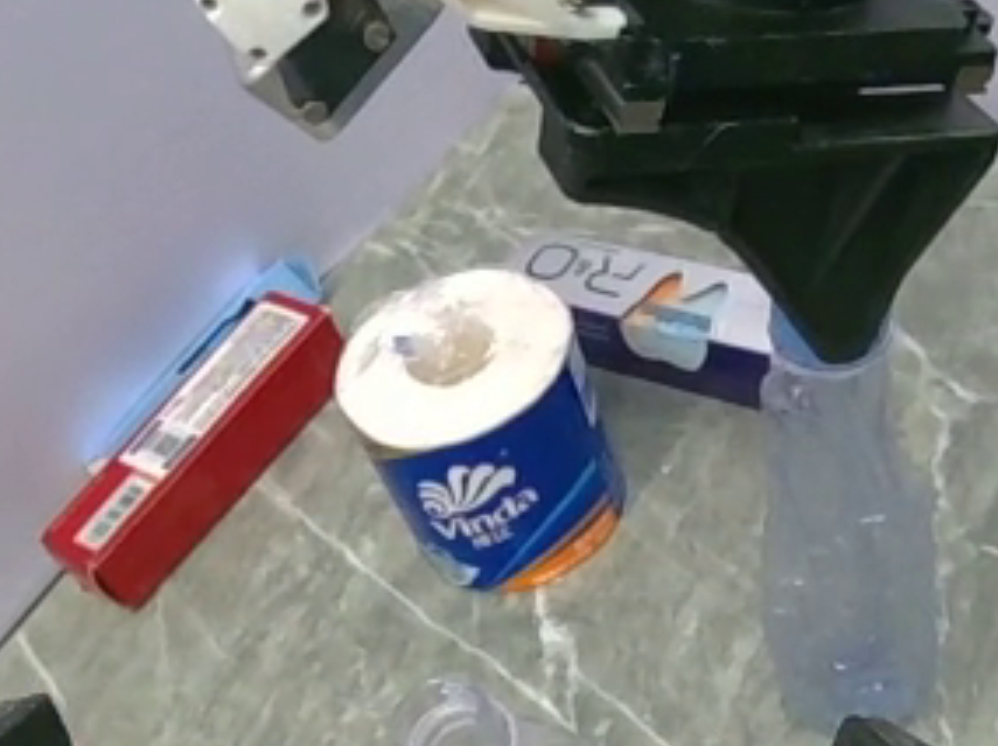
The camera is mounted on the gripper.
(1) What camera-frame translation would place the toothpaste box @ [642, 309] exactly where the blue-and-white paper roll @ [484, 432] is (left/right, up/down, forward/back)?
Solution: left 75 millimetres, down 71 millimetres and back 109 millimetres
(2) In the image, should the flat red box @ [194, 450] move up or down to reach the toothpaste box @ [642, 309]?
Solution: up
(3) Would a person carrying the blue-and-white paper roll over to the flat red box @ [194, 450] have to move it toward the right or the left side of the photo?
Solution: left
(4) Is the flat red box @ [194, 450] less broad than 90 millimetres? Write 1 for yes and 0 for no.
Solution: 1
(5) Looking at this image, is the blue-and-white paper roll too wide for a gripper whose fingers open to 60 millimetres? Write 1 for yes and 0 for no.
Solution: 1
